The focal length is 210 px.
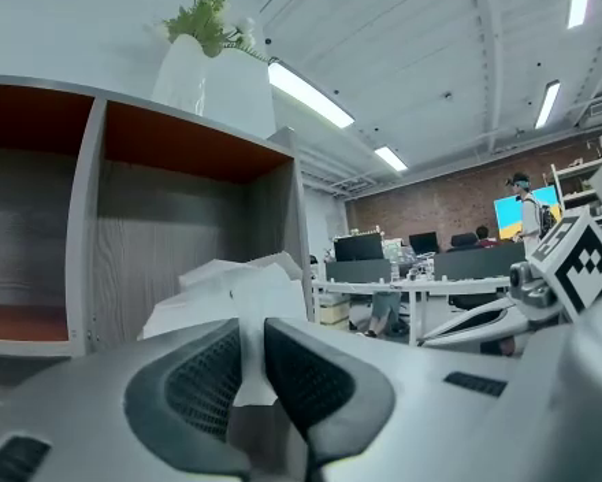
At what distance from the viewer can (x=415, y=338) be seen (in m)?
1.923

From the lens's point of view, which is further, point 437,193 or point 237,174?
point 437,193

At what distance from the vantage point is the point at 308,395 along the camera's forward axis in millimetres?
78

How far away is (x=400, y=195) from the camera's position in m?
4.527

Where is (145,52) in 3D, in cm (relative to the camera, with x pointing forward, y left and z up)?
(21.6, 26.3, 34.6)

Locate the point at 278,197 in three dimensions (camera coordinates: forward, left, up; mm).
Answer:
(305, 33, 65)

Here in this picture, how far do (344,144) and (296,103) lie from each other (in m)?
1.279

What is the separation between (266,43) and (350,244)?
2191 mm

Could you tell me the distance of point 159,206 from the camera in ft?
0.792

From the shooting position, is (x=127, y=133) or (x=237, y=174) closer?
(x=127, y=133)

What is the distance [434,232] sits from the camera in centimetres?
399.6

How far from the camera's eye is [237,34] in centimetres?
25.5

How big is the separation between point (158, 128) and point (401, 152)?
4.312 m

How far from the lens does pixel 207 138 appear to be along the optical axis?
19.9 centimetres

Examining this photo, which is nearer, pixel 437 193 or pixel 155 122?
pixel 155 122

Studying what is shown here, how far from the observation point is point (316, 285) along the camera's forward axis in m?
2.645

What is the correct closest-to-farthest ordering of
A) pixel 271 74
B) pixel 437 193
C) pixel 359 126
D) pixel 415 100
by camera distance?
1. pixel 271 74
2. pixel 415 100
3. pixel 359 126
4. pixel 437 193

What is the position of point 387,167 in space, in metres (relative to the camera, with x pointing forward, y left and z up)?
(4.148, -1.850, 1.474)

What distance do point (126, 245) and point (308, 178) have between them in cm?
404.6

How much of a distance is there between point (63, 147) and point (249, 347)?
29.2cm

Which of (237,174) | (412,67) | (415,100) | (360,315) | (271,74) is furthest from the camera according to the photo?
(360,315)

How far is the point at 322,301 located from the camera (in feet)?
8.751

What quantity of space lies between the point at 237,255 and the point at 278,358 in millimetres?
260
